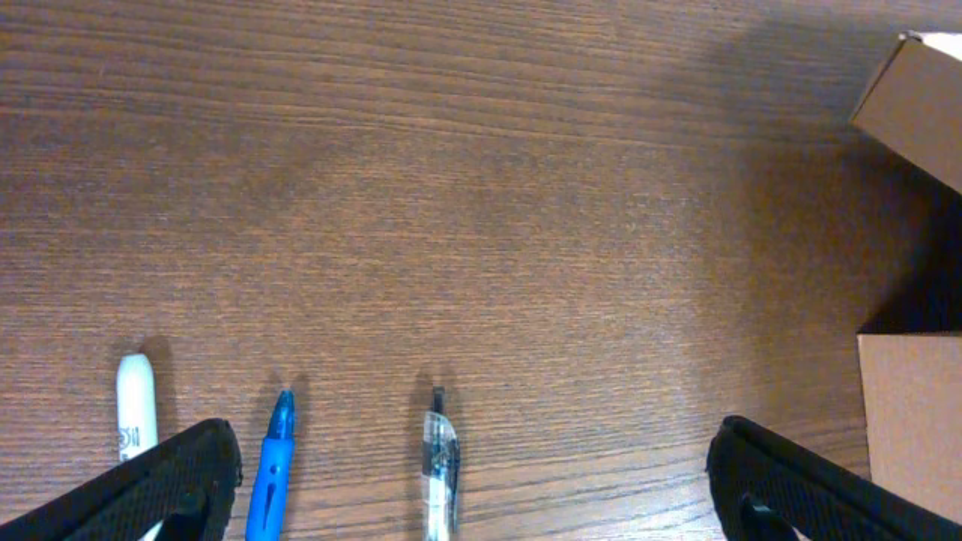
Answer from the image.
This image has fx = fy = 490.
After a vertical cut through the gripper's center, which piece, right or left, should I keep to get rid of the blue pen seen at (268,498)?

right

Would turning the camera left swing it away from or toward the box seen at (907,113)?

away from

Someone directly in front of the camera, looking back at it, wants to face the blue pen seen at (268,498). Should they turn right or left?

right

